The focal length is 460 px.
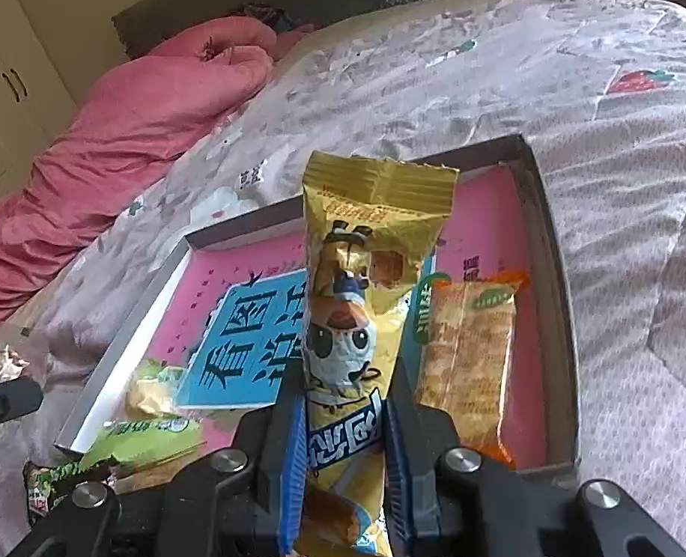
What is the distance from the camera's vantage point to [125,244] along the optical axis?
563 millimetres

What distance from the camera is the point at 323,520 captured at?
0.106m

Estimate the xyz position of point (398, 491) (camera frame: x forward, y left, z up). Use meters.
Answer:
(0.079, -0.010, -0.040)

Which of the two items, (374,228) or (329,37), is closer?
(374,228)

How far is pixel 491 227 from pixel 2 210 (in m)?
0.898

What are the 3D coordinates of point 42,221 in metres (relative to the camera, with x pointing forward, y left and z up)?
(0.682, 0.531, 0.094)

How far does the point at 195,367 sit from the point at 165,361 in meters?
0.037

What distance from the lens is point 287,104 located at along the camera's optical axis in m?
0.746

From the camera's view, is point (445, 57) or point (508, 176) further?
point (445, 57)

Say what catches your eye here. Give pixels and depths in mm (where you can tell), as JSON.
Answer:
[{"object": "dark-rimmed tray", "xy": [548, 254]}, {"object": "yellow snack bar", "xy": [353, 329], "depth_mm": 99}]

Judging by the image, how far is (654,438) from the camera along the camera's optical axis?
0.469 ft

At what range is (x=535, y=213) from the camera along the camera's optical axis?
24.5 centimetres

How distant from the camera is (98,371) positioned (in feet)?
0.982

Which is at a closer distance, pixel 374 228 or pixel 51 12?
pixel 374 228

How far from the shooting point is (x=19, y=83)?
213.7 centimetres

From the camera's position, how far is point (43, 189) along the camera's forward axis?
70.6 centimetres

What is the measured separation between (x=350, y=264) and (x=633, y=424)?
0.143 meters

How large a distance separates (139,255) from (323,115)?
31.4 cm
